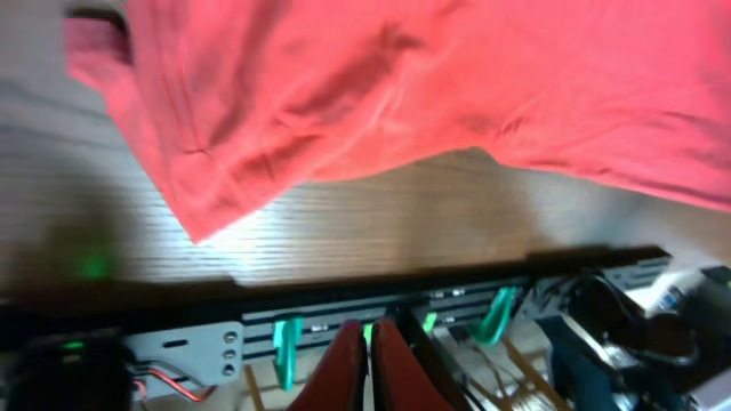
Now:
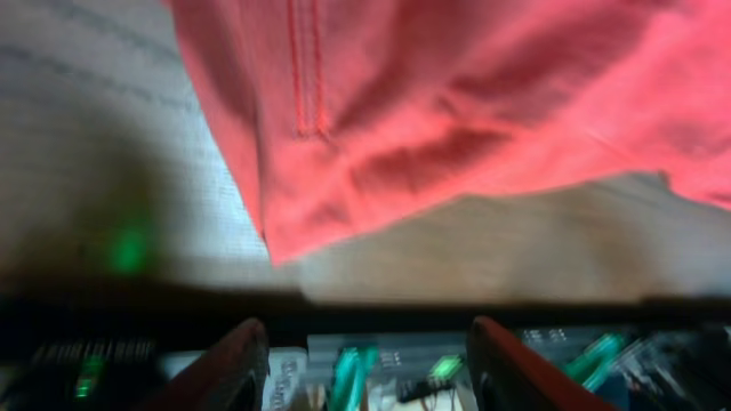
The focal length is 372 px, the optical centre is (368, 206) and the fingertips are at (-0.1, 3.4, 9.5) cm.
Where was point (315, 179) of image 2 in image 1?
[207, 179]
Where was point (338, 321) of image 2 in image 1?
[266, 300]
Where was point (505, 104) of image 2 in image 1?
[316, 117]
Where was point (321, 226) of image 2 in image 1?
[220, 211]
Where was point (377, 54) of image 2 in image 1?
[227, 99]
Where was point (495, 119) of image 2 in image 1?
[311, 127]
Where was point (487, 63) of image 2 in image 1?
[301, 95]
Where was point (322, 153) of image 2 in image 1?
[205, 161]
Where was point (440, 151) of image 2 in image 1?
[286, 150]
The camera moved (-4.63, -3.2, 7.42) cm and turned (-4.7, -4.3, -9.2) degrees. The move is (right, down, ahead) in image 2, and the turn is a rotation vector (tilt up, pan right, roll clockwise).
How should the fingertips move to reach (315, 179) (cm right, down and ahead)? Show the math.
Match in image 1: (207, 179)
Lens distortion: small
With the camera's turn undone = (207, 179) rotated by (4.7, 4.3, 9.2) degrees = (246, 127)
Parallax in x = 246 − 315 = -69 px
Pixels from centre = 246 − 368 = -122 px
Depth = (focal length × move right − pixels from centre × move ahead) ÷ parallax = (372 × (-4.63) − (-122) × 7.42) ÷ (-69) = (-1722.36 − (-905.24)) ÷ (-69) = -817.12 ÷ (-69) = 11.8 cm
Right of the camera = (x − centre x) × depth ÷ focal length = (315 − 368) × 11.8 ÷ 372 = -1.7 cm
Down from the camera = (y − centre y) × depth ÷ focal length = (179 − 206) × 11.8 ÷ 372 = -0.9 cm
From the fingertips = (right, down, depth) − fingertips = (-1.7, -0.9, 11.8) − (-0.1, 3.4, 9.5) = (-1.6, -4.3, 2.3) cm
Would closing now pinch that exact spot? no
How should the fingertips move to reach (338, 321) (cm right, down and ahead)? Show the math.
Match in image 1: (266, 300)
Lens distortion: small
With the camera's turn undone = (266, 300) rotated by (4.7, 4.3, 9.2) degrees = (286, 252)
Parallax in y = 252 − 321 = -69 px
Pixels from centre = 252 − 206 = 46 px
Depth = (focal length × move down − pixels from centre × move ahead) ÷ parallax = (372 × (-3.2) − 46 × 7.42) ÷ (-69) = (-1190.4 − 341.32) ÷ (-69) = -1531.72 ÷ (-69) = 22.2 cm
Right of the camera = (x − centre x) × depth ÷ focal length = (338 − 368) × 22.2 ÷ 372 = -1.8 cm
Down from the camera = (y − centre y) × depth ÷ focal length = (321 − 206) × 22.2 ÷ 372 = 6.9 cm
From the fingertips = (right, down, depth) − fingertips = (-1.8, 6.9, 22.2) − (-0.1, 3.4, 9.5) = (-1.7, 3.5, 12.7) cm
Would closing now pinch that exact spot? no
